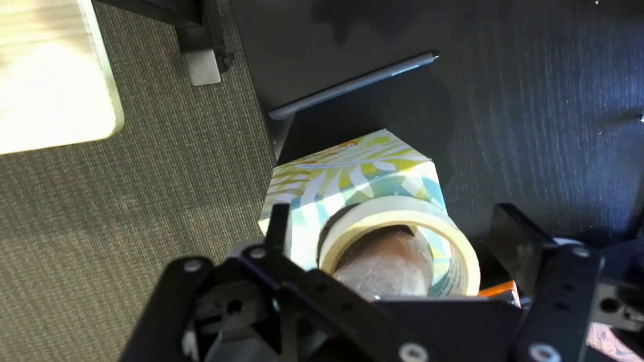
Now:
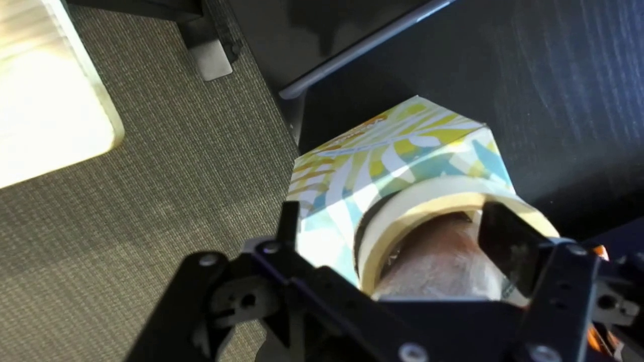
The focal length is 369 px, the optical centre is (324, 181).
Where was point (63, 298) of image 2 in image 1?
out of view
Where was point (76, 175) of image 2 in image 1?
[41, 155]
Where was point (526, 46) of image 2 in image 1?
[475, 110]
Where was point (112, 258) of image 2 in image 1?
[62, 245]
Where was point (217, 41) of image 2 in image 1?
[211, 51]
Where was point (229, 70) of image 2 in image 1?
[218, 80]
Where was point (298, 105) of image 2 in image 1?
[284, 126]
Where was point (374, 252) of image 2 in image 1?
[333, 249]
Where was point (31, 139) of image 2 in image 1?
[37, 115]
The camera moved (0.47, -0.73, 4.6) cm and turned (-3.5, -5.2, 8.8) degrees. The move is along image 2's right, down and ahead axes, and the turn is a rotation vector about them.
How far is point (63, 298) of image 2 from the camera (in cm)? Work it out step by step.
Same point in image 1: out of view, so can't triangulate
Estimated depth ≈ 121.6 cm
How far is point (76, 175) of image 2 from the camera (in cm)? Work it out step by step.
Same point in image 1: (41, 155)
Lens distortion: small
With the camera's turn undone = (41, 155) rotated by (3.5, 5.2, -8.8) degrees = (88, 173)
Shift in x = 88 − 76 = 12 px
Pixels from centre = 88 − 324 = -236 px
Depth = (focal length × move right − pixels from centre × move ahead) ÷ shift = (369 × 0.47 − (-236) × 4.6) ÷ 12 = (173.43 − (-1085.6)) ÷ 12 = 1259.03 ÷ 12 = 104.9 cm
